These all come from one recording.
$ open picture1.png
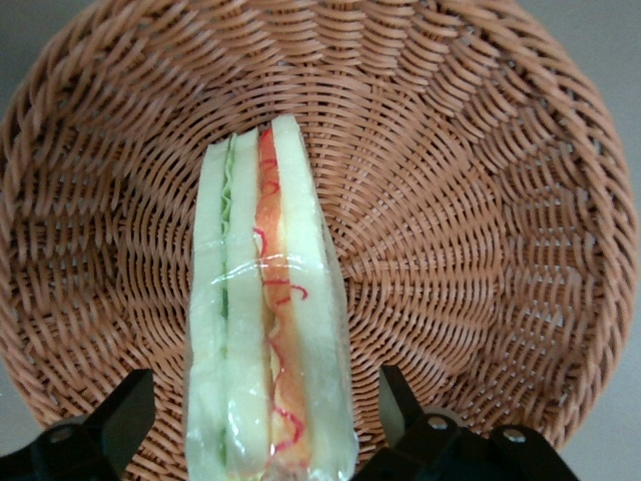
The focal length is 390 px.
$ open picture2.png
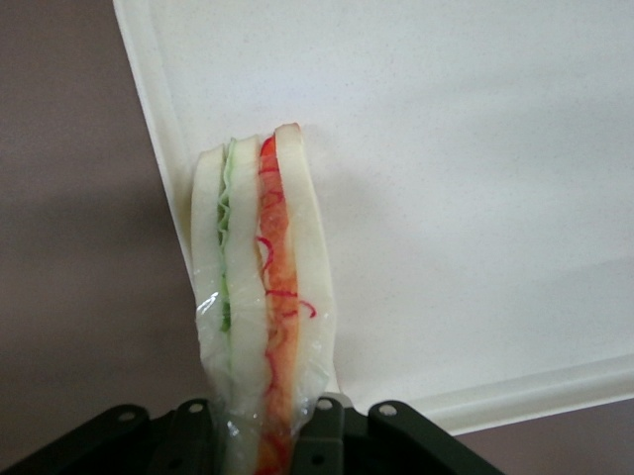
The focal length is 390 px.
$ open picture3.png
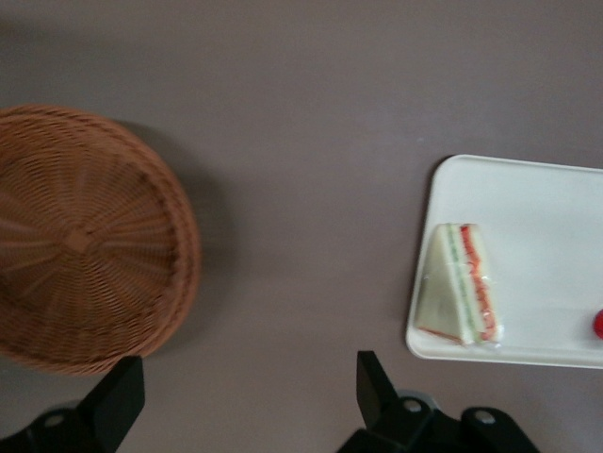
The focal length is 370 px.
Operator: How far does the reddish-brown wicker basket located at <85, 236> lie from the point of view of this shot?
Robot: ~417 millimeters
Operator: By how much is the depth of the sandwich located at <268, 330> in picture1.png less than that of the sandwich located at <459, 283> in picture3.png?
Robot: 274 millimeters
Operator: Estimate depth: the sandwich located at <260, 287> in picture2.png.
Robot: ~136 millimeters
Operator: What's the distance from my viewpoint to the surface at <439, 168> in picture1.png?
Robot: ~200 millimeters
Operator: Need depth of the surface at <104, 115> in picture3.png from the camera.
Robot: ~406 millimeters
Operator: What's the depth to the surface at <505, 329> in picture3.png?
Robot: ~482 millimeters
